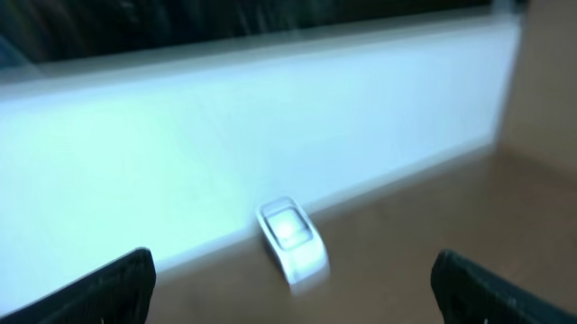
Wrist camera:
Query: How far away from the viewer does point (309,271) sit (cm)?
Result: approx. 52.0 centimeters
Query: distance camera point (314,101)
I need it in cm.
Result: approx. 56.7 centimeters
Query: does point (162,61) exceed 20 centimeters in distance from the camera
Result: yes
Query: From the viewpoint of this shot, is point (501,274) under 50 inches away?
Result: yes
